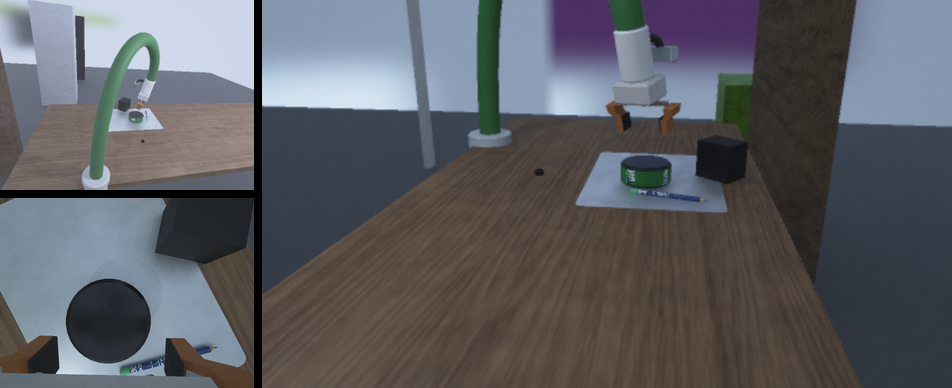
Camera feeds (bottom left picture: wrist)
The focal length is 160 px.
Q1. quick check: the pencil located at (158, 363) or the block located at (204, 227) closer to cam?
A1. The block

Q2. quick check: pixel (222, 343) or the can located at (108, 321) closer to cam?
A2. The can located at (108, 321)

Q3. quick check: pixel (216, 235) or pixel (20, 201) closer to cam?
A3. Pixel (216, 235)

